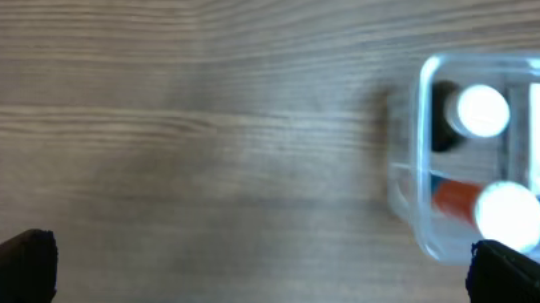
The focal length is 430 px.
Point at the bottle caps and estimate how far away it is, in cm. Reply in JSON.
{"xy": [484, 110], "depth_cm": 25.2}
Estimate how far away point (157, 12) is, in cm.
37.1
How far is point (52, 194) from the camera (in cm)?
35.6
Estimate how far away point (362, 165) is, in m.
0.362
